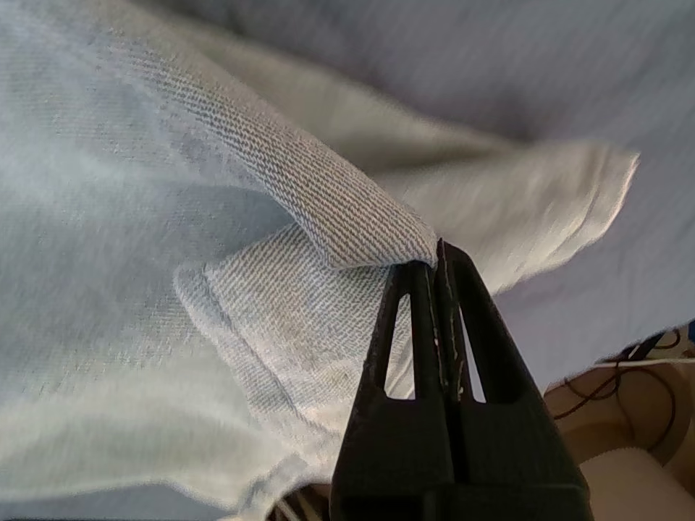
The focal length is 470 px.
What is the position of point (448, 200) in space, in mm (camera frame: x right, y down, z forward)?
(51, -30, 228)

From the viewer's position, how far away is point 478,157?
24.7 cm

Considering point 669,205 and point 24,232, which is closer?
point 24,232

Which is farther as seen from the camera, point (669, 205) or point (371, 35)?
point (669, 205)

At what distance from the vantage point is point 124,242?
20.9 centimetres

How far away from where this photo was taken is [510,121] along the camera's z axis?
0.826 ft

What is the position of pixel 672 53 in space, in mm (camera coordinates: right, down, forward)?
(191, -123, 255)

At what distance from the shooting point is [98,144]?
0.18m

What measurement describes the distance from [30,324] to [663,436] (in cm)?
130.8

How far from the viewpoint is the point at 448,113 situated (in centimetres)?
24.2

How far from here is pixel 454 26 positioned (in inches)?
8.82

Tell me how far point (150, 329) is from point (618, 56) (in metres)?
0.28

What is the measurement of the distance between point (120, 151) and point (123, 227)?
0.04m

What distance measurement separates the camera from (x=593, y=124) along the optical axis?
0.26 metres

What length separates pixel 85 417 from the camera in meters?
0.24

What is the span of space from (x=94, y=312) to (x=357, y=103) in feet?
0.51
